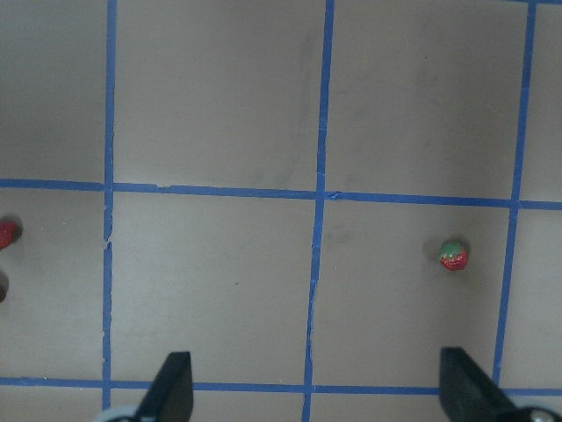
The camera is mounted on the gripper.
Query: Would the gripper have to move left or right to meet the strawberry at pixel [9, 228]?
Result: Left
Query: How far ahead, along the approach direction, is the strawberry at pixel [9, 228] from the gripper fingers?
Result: 291 millimeters
